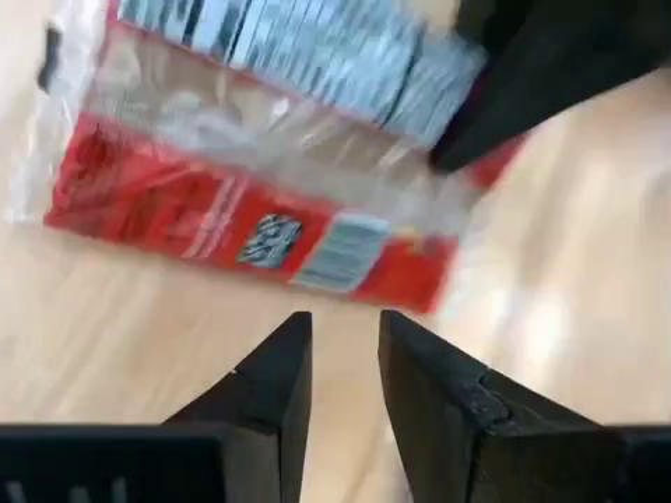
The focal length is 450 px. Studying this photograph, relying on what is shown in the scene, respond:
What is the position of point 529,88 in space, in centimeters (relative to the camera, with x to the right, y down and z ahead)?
(5.6, -4.7, 13.4)

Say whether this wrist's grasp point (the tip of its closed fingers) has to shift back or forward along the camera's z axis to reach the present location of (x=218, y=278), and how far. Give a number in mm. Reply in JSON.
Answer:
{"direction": "forward", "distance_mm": 58}

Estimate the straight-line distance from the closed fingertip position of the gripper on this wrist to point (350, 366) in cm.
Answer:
8.6

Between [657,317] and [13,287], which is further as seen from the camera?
[657,317]

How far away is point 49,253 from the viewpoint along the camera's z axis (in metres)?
0.141

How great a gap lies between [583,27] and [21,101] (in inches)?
6.72

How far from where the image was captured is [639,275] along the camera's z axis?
0.301 meters

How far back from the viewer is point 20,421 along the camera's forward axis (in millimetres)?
132

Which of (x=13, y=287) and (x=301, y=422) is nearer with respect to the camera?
(x=301, y=422)

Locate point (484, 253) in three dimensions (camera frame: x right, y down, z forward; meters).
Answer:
(0.075, 0.001, 0.236)

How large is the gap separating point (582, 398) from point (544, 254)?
0.274 feet

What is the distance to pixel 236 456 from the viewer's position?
3.5 centimetres

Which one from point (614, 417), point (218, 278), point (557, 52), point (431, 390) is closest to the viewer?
point (431, 390)

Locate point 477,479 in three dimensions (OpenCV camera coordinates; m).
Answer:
(0.019, 0.031, 0.062)

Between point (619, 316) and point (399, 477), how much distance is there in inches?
7.13

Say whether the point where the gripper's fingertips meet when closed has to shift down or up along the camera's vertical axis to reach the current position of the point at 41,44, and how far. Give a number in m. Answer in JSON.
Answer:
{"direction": "up", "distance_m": 0.091}

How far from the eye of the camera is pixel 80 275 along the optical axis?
0.145 meters

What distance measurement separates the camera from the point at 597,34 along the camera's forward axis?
0.412 ft

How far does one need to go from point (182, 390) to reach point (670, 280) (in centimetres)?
32.5

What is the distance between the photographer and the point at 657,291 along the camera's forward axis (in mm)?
309

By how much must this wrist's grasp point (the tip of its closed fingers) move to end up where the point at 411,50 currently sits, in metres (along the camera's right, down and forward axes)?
(0.017, -0.073, 0.012)

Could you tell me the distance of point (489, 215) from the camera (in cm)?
24.1

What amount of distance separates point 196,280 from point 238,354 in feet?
0.105

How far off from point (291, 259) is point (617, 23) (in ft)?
0.372

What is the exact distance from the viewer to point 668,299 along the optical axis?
0.315 meters

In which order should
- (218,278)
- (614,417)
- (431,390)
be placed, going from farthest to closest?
(614,417)
(218,278)
(431,390)

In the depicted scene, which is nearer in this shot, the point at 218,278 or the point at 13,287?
the point at 13,287
